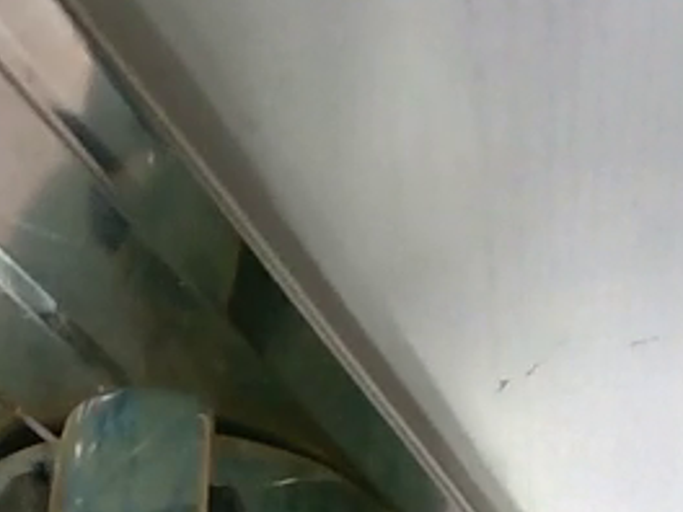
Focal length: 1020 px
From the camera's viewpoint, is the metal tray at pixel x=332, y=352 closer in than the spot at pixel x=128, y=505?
nope
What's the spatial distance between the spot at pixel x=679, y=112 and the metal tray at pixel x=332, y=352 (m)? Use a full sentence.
The metal tray at pixel x=332, y=352 lies at a distance from the spot at pixel x=679, y=112 of about 0.052 metres.
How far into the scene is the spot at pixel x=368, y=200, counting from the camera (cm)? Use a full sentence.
In this image, the depth of the spot at pixel x=368, y=200 is roughly 13.2 centimetres.
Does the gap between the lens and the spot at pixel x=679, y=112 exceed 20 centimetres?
nope
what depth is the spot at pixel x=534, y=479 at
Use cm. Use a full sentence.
From the lens, the spot at pixel x=534, y=479 is about 18.1 centimetres away.
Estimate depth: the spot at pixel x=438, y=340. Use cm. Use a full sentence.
In camera coordinates, the spot at pixel x=438, y=340 has a depth of 15.3 centimetres.
